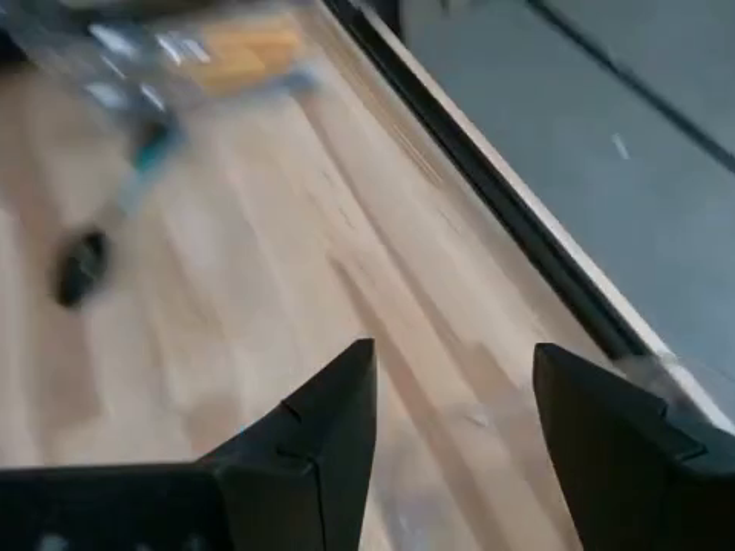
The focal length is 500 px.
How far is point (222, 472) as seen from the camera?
0.122 feet

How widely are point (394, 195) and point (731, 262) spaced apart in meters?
1.364

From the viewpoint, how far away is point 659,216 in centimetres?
143.1

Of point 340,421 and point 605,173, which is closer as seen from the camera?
point 340,421

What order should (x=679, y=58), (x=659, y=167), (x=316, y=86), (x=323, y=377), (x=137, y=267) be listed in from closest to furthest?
(x=323, y=377)
(x=137, y=267)
(x=316, y=86)
(x=659, y=167)
(x=679, y=58)

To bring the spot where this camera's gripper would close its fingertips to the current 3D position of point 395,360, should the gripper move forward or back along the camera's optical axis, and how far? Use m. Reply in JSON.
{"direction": "forward", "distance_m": 0.235}

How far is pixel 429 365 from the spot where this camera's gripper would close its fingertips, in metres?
0.236

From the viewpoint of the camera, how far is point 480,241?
390 millimetres

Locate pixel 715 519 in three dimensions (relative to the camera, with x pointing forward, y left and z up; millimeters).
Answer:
(49, -37, -26)

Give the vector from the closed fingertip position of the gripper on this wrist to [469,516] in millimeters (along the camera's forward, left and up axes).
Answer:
(176, -37, -123)

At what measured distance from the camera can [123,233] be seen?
430 millimetres

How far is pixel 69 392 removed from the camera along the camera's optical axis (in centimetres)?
35.5

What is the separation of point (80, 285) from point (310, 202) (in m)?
0.186

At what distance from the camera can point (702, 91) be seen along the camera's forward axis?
1727 millimetres

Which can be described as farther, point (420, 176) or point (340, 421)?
point (420, 176)

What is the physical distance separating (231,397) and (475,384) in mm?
163

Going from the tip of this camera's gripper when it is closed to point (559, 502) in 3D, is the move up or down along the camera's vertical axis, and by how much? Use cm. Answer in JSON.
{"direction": "down", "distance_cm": 11.6}

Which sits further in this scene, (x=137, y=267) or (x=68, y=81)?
(x=68, y=81)

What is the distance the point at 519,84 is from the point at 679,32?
2.646 feet

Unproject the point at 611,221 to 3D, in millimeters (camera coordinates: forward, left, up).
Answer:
(1442, -750, 167)

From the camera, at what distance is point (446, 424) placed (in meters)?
0.315

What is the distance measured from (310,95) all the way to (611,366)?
1.253ft

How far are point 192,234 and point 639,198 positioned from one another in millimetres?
1472

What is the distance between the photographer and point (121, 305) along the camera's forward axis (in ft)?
1.283

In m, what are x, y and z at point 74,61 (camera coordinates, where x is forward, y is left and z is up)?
(0.556, 0.309, 0.227)

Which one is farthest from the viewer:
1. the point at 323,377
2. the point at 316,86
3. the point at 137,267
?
the point at 316,86

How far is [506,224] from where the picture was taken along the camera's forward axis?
39.7cm
